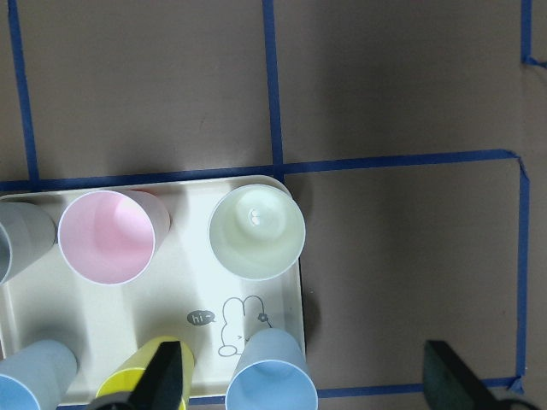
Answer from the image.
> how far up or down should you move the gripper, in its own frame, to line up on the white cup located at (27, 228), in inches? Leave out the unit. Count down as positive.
-0.7
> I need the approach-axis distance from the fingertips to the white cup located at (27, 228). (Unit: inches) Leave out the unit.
7.3
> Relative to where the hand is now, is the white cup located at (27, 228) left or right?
left
